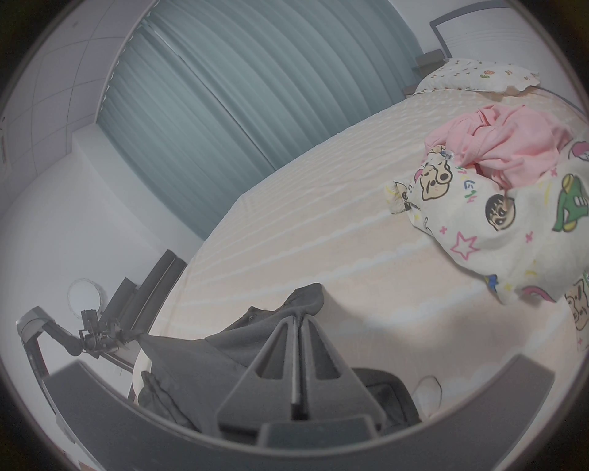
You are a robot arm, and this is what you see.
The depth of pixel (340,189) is 36 cm.
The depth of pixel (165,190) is 167 cm.
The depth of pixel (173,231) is 182 cm.
